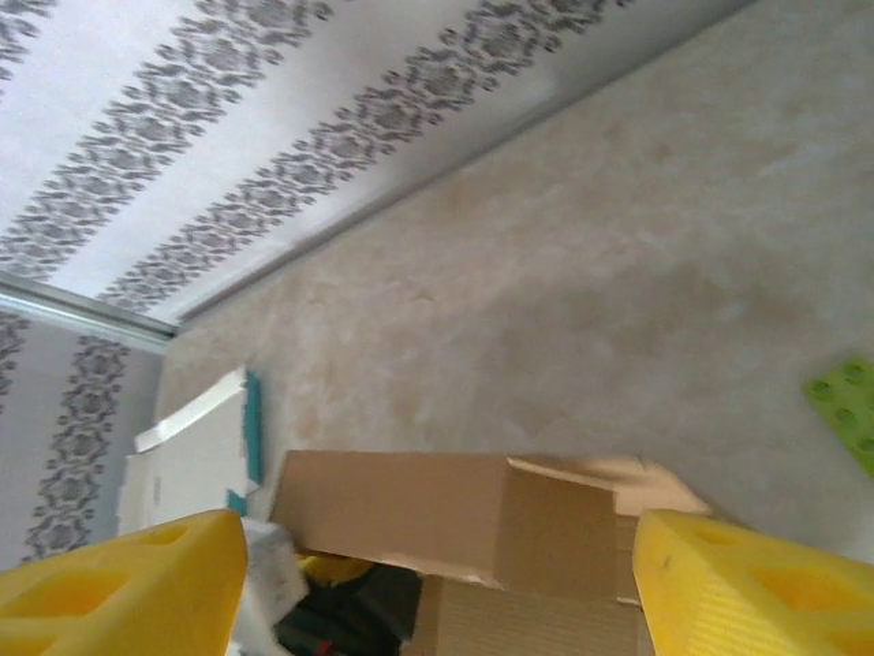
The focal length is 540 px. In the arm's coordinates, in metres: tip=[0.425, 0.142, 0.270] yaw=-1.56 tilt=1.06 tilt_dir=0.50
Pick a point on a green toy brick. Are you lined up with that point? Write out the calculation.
Green toy brick: at (841, 395)
Where the gripper would land if it went straight down: (759, 559)
Gap right in the image ≈ 0.056 m
Gap up in the image ≈ 0.072 m
Image right, in the arm's axes = (cos(yaw), sin(yaw)) = (cos(-1.56), sin(-1.56)) = (0.011, -1.000)
Image up, in the arm's axes = (-sin(yaw), cos(yaw)) = (1.000, 0.011)
Move = gap right × image right + gap up × image up = 0.056 × (0.011, -1.000) + 0.072 × (1.000, 0.011) = (0.073, -0.055) m
Goal = tip + move = (0.425, 0.142) + (0.073, -0.055) = (0.498, 0.087) m
Length of the move = √(0.073² + (-0.055)²) = 0.091 m
Lined up (within 0.02 m)? 0.091 ≥ 0.02, so no
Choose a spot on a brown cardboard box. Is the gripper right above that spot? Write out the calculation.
Brown cardboard box: at (466, 618)
Where the gripper would land if it went straight down: (759, 559)
Gap right in the image ≈ -0.188 m
Gap up in the image ≈ -0.034 m
Image right, in the arm's axes = (cos(yaw), sin(yaw)) = (cos(-1.56), sin(-1.56)) = (0.011, -1.000)
Image up, in the arm's axes = (-sin(yaw), cos(yaw)) = (1.000, 0.011)
Move = gap right × image right + gap up × image up = -0.188 × (0.011, -1.000) + (-0.034) × (1.000, 0.011) = (-0.036, 0.188) m
Goal = tip + move = (0.425, 0.142) + (-0.036, 0.188) = (0.389, 0.330) m
Length of the move = √((-0.036)² + 0.188²) = 0.191 m
Lined up (within 0.02 m)? 0.191 ≥ 0.02, so no
